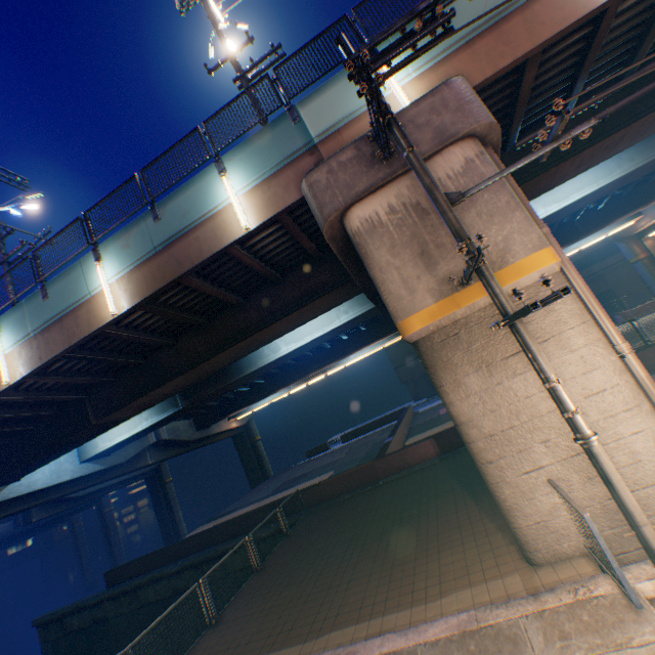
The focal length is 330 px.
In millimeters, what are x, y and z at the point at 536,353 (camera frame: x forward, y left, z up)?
(4473, -2858, -356)

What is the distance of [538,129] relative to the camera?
9.98m

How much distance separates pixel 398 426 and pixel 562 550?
18.1m

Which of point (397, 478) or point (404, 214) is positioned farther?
point (397, 478)

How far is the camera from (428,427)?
23375 millimetres

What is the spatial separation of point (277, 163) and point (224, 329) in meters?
6.62

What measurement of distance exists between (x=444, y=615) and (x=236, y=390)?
89.4ft

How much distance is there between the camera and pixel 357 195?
728 cm

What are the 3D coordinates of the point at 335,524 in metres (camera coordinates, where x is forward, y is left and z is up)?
(12.46, -0.29, -7.50)

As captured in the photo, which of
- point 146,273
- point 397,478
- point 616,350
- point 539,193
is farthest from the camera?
point 397,478

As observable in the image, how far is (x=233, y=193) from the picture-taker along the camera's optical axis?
921cm

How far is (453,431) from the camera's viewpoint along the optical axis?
48.3 ft

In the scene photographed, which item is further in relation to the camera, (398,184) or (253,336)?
(253,336)

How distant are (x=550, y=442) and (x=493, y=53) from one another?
8.55 m

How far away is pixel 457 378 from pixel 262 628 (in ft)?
24.5

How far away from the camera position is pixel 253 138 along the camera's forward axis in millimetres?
9258

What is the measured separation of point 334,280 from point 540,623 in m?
9.66

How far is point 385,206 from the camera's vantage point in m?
7.15

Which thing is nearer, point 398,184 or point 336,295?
point 398,184

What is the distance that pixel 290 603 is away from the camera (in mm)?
8297

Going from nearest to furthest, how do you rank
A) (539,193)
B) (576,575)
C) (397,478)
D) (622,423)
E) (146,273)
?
(576,575), (622,423), (146,273), (539,193), (397,478)

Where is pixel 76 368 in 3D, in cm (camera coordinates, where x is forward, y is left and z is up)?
(1256, 964, -159)

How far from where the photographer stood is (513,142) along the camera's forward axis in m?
10.2
